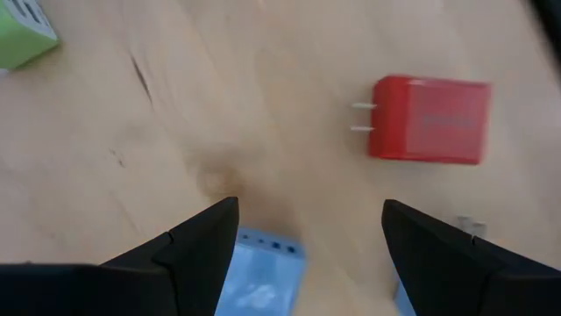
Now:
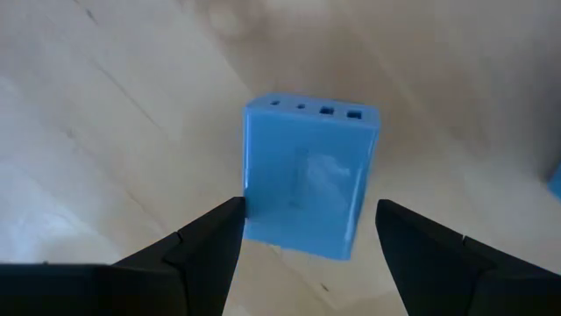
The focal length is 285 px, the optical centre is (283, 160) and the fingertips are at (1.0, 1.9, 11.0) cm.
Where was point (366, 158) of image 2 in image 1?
[295, 285]
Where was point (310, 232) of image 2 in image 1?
out of view
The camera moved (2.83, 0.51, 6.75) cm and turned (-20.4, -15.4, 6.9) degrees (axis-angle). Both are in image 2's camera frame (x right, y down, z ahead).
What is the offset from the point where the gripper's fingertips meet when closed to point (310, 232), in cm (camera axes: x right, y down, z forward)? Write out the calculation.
Same point in image 1: out of view, so can't triangulate
Depth ≈ 10.4 cm
Right of the camera = (x - centre x) * depth / focal length = (310 - 283) * 10.4 / 285 = 1.0 cm
Down from the camera = (y - centre y) * depth / focal length = (232 - 160) * 10.4 / 285 = 2.6 cm
From the fingertips = (right, down, depth) - fingertips = (1.0, 2.6, 10.4) - (1.0, 1.9, 11.0) = (0.0, 0.7, -0.6) cm
Between the fingers? yes
